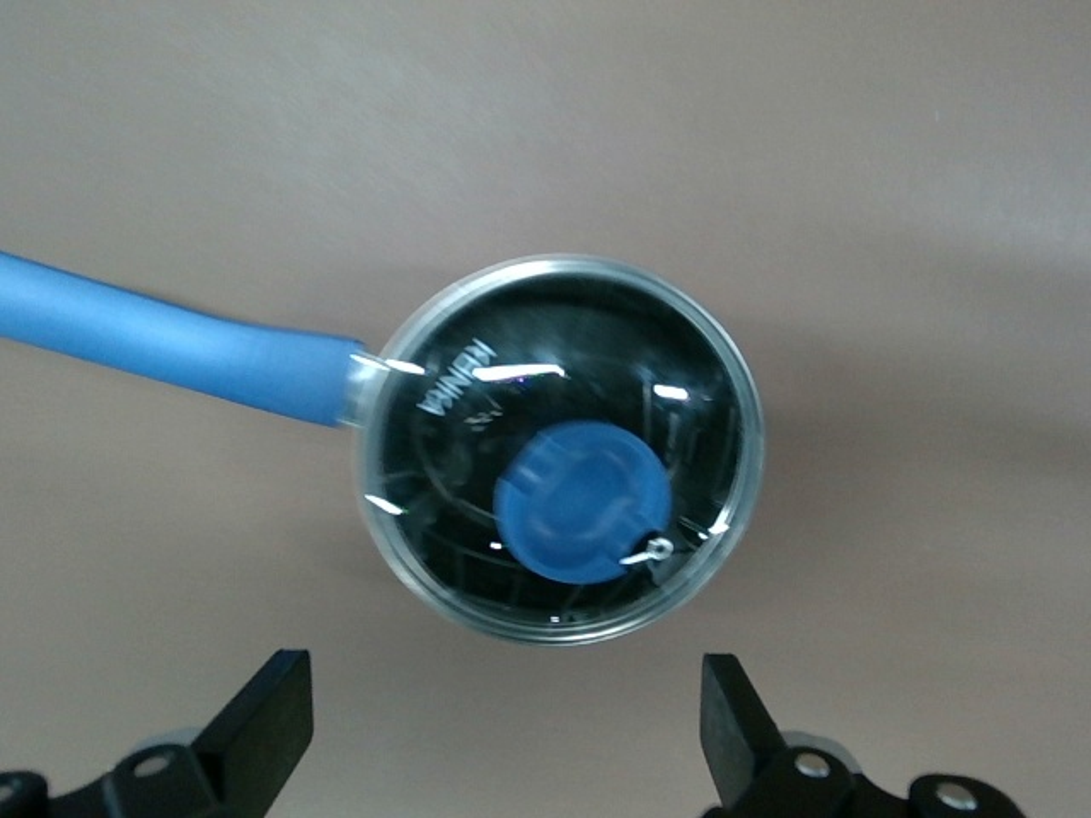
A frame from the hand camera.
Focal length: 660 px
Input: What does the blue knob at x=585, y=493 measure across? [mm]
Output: 59 mm.
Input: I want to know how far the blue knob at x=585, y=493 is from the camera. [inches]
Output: 8.9 in.
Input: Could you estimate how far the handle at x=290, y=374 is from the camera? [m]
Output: 0.264 m.
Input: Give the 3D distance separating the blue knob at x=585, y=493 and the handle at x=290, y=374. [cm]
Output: 12.9 cm.
